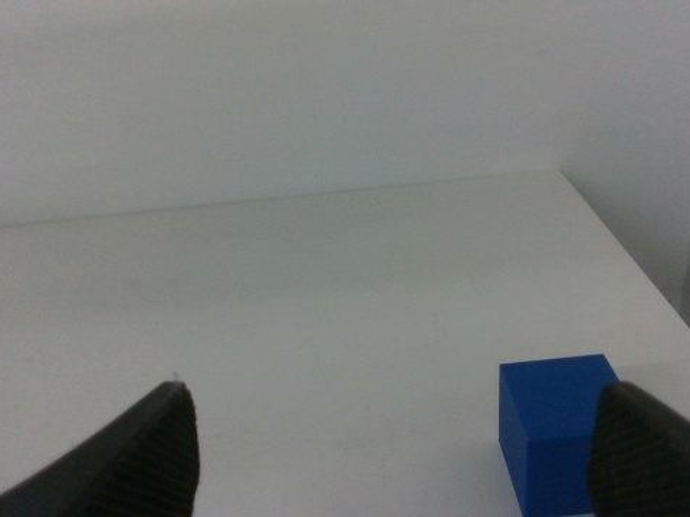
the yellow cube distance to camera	not found
true distance the spot at pixel (624, 481) to the blue cube at (559, 430)	16.9 cm
camera depth of the spot at pixel (265, 243)	56.6 cm
